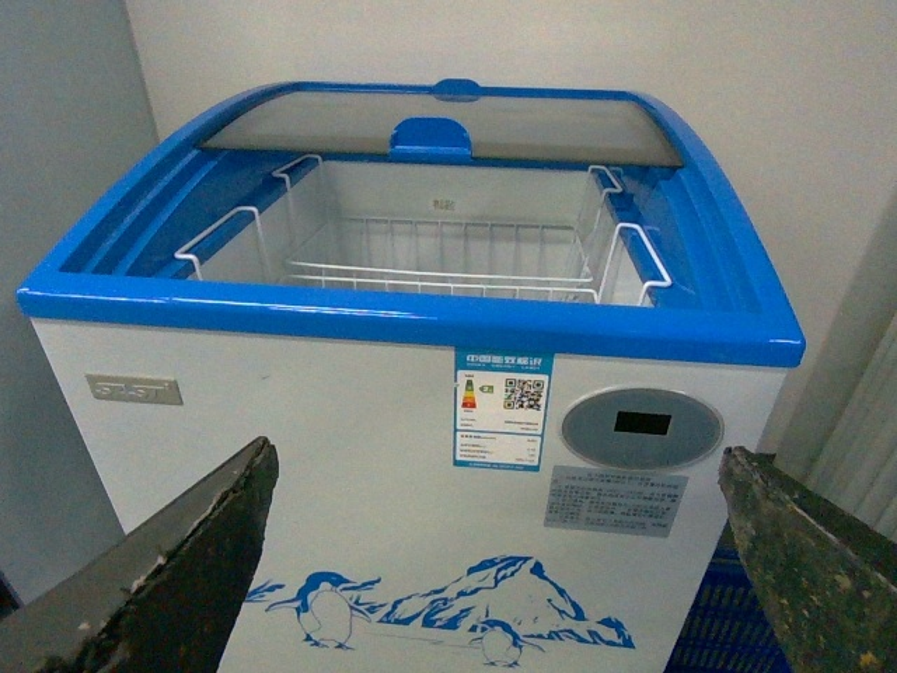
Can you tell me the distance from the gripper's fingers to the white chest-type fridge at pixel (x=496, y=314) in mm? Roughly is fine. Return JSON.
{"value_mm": 256}

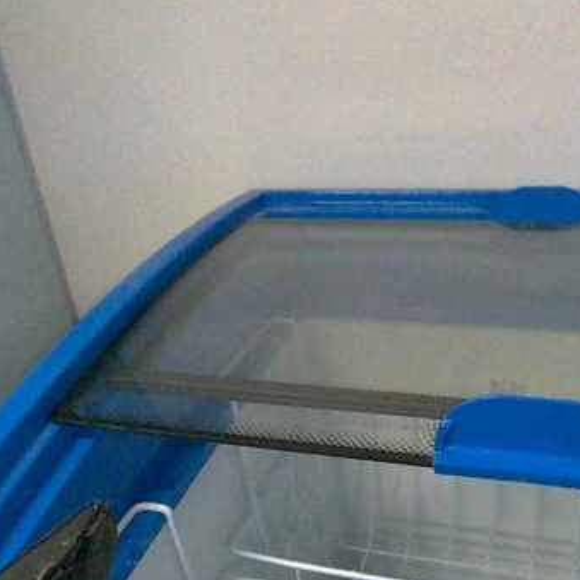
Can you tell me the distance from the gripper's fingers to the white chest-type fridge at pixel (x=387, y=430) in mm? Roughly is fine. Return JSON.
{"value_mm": 210}

